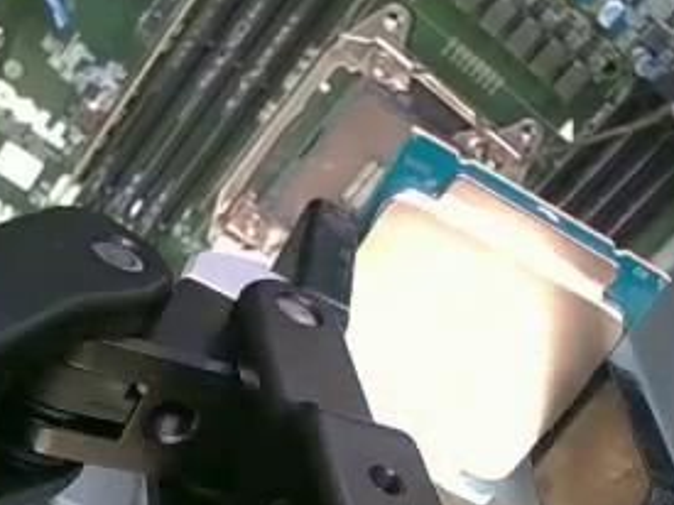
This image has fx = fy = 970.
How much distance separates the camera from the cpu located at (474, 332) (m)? ~0.142 meters.
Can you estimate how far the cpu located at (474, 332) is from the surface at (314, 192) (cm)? ~19.1 centimeters.
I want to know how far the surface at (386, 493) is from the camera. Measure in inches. ~3.3 inches.
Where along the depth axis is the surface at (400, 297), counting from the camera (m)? ~0.141 meters.
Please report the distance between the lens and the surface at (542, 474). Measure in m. ~0.149 meters.
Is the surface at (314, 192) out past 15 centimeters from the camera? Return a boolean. True
